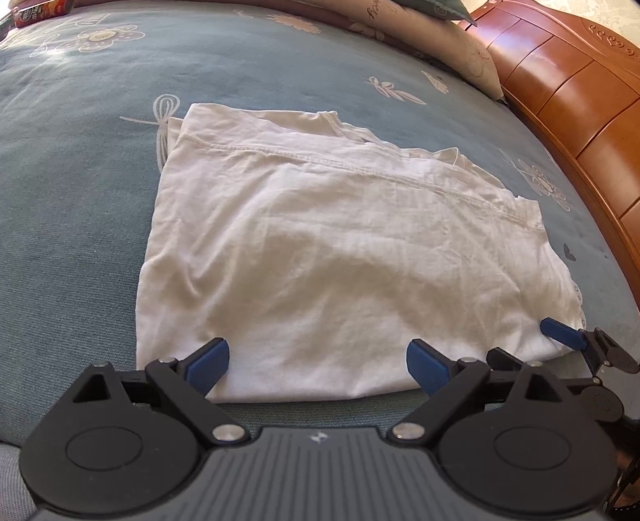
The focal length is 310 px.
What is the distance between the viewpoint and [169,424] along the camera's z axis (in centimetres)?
5.7

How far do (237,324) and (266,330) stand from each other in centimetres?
1.6

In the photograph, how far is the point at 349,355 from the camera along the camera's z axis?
0.559 feet

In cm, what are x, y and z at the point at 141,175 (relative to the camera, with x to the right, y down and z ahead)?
(-13.1, -6.3, 19.0)

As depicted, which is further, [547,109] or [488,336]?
[547,109]

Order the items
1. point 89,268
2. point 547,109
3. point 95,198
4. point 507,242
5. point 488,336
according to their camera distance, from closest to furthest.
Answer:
point 89,268 < point 95,198 < point 488,336 < point 507,242 < point 547,109

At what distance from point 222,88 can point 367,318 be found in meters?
0.290

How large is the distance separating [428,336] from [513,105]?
1.206 m

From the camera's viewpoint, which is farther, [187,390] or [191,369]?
[191,369]

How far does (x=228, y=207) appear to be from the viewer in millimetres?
185

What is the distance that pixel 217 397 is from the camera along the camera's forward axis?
0.133 metres

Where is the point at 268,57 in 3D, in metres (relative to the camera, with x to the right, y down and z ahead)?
(-0.079, -0.312, 0.391)

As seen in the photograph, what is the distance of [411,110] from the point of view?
43.7 centimetres

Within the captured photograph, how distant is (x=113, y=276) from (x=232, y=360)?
87 mm

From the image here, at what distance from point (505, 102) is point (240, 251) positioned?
1.263 m

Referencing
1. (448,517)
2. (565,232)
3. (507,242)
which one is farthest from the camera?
(565,232)

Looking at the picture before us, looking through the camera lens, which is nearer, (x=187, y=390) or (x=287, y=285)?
(x=187, y=390)

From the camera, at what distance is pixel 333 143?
275mm

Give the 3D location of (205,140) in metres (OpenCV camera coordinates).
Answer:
(-0.089, -0.094, 0.215)

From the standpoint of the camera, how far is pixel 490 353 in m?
0.195

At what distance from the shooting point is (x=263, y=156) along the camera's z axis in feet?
0.732

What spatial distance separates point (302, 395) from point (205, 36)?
539mm

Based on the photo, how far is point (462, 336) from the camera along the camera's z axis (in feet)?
0.674
